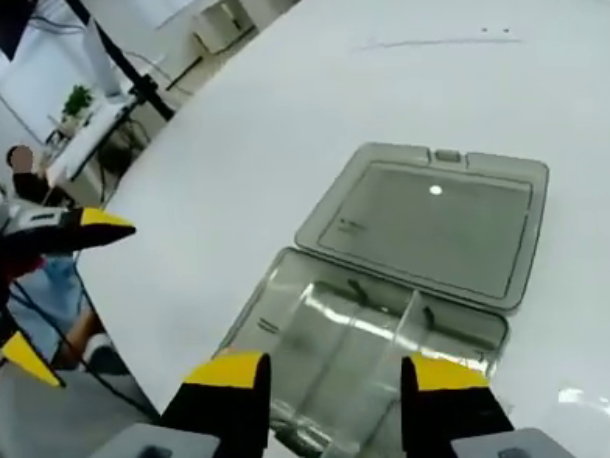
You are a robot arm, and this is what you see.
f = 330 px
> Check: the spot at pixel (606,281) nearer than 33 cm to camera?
Yep.
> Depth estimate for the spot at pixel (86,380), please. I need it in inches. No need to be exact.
The spot at pixel (86,380) sits about 10 in away.
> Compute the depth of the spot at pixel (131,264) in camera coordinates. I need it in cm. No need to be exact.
The depth is 44 cm.
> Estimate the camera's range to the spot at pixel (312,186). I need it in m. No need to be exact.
I'd estimate 0.33 m.
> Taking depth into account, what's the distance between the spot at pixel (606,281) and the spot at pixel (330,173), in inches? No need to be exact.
Approximately 11 in.
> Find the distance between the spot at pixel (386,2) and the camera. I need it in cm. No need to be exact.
I'd say 58 cm.
